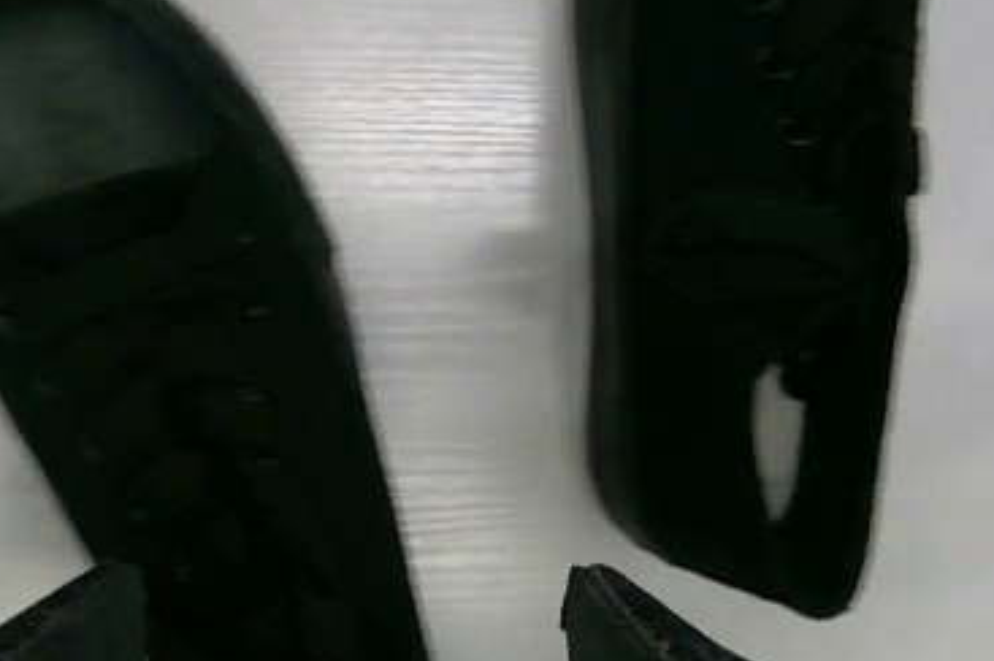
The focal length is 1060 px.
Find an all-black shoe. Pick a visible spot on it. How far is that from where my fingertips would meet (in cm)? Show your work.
Where the fingertips would meet: at (353, 586), depth ≈ 14.9 cm
All-black shoe: at (125, 239), depth ≈ 22.1 cm
Forward = object depth − fingertip depth = 22.1 − 14.9 = 7.2 cm
Right of the fingertips ≈ -5.0 cm
Down from the fingertips ≈ -6.4 cm
Distance = √(forward² + right² + down²) = √(7.2² + (-5.0)² + (-6.4)²) = 10.9 cm
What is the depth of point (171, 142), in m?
0.224
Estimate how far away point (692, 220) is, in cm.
25.4
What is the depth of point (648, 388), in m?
0.273
